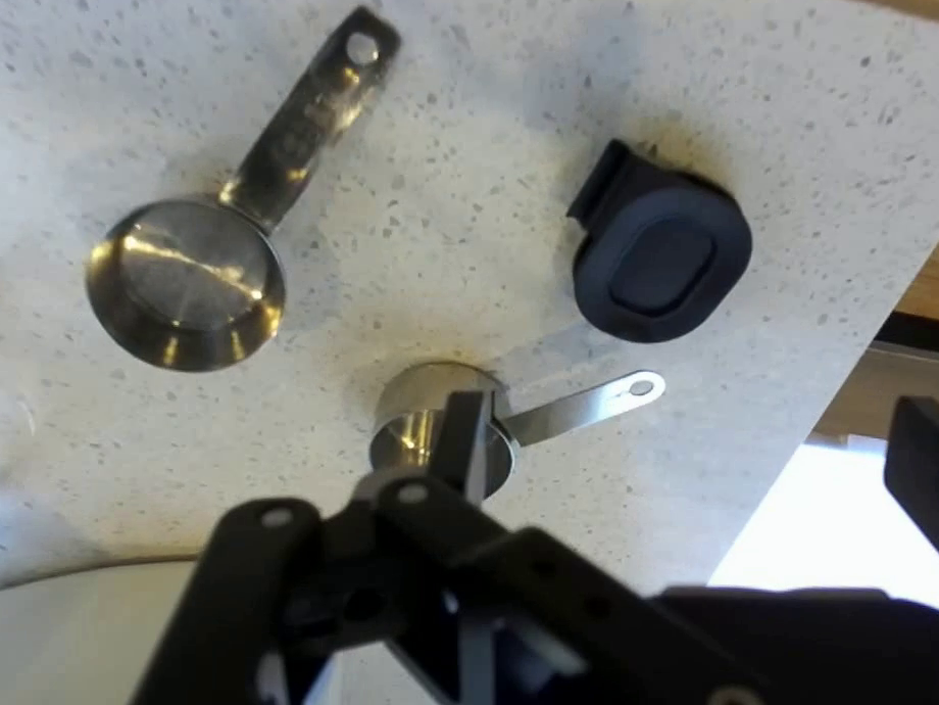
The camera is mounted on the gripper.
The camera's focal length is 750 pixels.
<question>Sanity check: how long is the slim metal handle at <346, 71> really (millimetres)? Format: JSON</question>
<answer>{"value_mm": 68}</answer>
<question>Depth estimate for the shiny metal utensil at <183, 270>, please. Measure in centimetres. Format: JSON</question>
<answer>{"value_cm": 23.0}</answer>
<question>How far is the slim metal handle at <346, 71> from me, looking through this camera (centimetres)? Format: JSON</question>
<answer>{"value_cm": 21.5}</answer>
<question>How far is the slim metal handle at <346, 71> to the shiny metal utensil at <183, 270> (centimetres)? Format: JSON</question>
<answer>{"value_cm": 7.9}</answer>
